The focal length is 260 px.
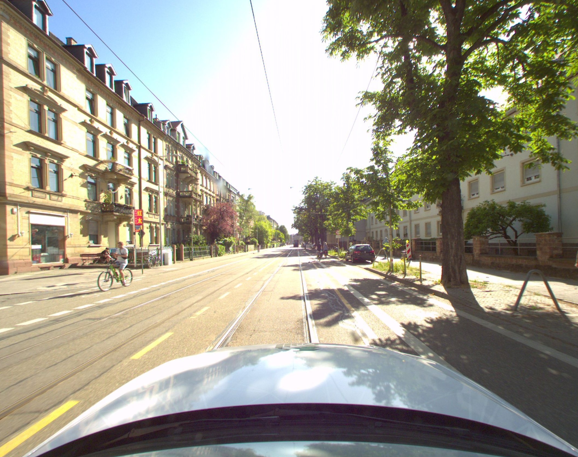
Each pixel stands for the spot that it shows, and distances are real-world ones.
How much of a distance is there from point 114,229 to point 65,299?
2026 cm

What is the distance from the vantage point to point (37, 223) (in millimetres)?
20186

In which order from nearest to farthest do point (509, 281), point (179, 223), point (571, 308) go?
point (571, 308)
point (509, 281)
point (179, 223)

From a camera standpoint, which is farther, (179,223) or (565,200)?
(179,223)

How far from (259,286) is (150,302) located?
348 cm

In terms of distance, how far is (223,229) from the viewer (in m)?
41.5

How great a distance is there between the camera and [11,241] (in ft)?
51.7

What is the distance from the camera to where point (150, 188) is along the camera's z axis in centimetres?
3059

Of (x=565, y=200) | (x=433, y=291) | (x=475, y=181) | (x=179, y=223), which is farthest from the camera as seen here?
(x=179, y=223)

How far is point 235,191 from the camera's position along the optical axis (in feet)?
255

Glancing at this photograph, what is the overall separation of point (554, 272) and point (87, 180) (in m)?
29.5

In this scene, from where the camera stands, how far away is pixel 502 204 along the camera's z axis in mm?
16220

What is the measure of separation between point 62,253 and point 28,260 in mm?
2701

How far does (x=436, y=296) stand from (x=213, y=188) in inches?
2079

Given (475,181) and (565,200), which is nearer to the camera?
(565,200)

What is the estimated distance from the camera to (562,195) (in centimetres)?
1488

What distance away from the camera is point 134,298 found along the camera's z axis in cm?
750

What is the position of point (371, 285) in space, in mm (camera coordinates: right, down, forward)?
(2837, 1962, 8956)

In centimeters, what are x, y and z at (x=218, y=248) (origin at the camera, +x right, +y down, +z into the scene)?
(-954, 275, 3552)

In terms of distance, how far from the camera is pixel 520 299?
624cm

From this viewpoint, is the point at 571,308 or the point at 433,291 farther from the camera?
the point at 433,291

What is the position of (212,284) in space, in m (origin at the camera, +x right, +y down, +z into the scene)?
(-2.91, 2.10, 10.00)

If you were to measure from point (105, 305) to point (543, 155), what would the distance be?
12.7 m
